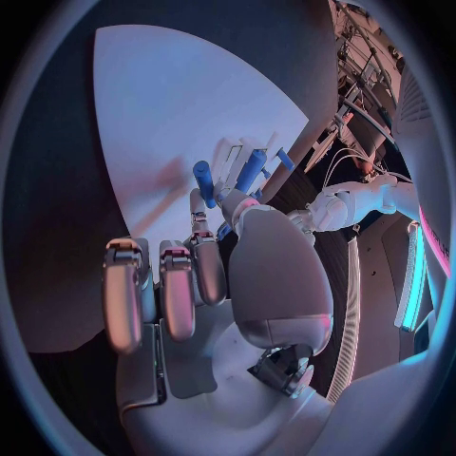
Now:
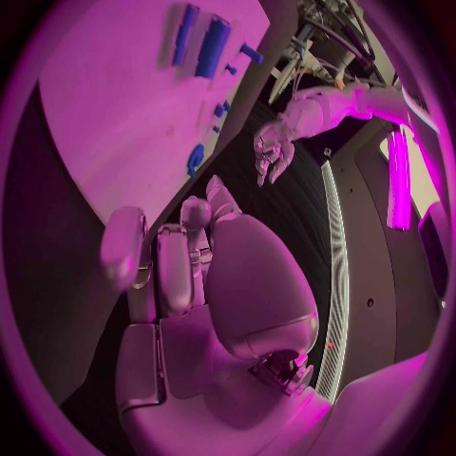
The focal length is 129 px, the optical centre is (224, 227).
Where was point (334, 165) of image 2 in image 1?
[361, 243]
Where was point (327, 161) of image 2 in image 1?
[354, 238]
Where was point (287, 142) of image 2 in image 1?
[310, 233]
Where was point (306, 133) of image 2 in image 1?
[329, 229]
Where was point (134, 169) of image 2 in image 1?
[173, 241]
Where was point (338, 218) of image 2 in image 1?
[357, 300]
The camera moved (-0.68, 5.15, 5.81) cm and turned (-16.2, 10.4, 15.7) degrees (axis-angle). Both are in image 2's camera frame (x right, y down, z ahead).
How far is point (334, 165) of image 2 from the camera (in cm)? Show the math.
Same point in image 1: (361, 243)
Lens distortion: too large to triangulate
Estimated depth ≈ 203.4 cm
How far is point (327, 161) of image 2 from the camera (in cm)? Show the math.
Same point in image 1: (354, 238)
Lens distortion: too large to triangulate
Estimated depth ≈ 228.1 cm
